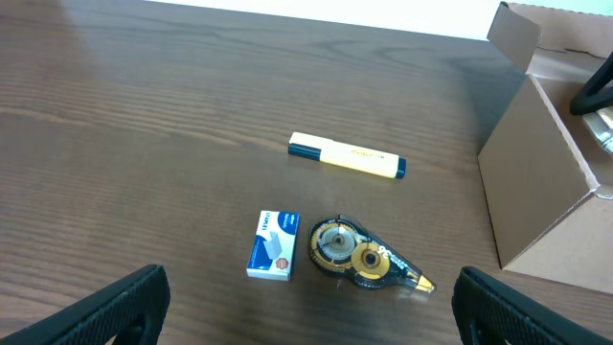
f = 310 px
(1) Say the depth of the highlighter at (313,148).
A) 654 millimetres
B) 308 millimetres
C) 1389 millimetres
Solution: B) 308 millimetres
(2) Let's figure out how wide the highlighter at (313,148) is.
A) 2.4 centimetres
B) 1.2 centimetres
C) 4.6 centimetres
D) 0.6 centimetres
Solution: A) 2.4 centimetres
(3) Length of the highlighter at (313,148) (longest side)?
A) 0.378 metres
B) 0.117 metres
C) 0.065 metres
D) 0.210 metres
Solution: B) 0.117 metres
